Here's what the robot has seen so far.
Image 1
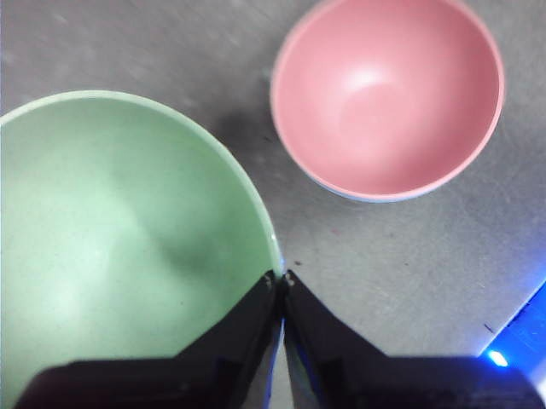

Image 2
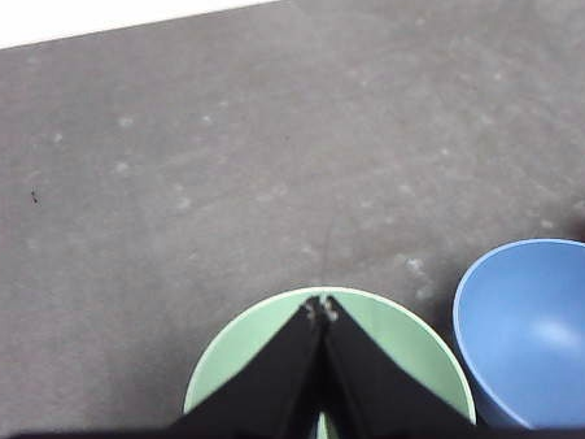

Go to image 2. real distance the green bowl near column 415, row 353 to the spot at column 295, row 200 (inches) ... 9
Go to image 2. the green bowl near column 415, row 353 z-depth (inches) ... 14
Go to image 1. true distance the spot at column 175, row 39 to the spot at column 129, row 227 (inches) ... 12
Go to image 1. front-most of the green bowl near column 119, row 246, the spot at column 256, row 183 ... green bowl near column 119, row 246
